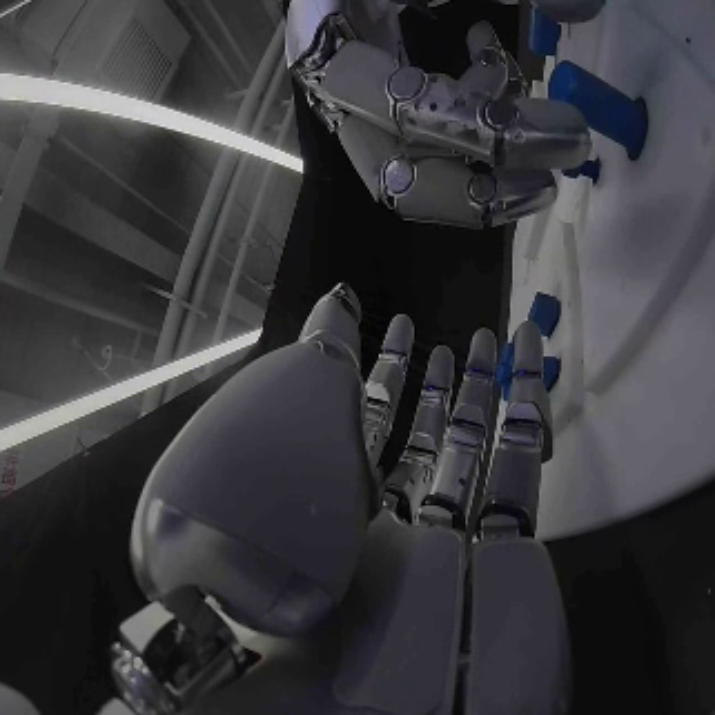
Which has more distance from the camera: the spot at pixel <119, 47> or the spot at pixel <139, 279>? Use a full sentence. Depth comparison of the spot at pixel <139, 279> and the spot at pixel <119, 47>: the farther is the spot at pixel <139, 279>.
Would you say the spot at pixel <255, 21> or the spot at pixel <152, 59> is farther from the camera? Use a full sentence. Comparing how far the spot at pixel <255, 21> and the spot at pixel <152, 59> are from the camera, the farther is the spot at pixel <255, 21>.
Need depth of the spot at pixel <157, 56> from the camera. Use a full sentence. The spot at pixel <157, 56> has a depth from the camera of 1.47 m.
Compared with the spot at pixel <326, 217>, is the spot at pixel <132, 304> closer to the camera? no
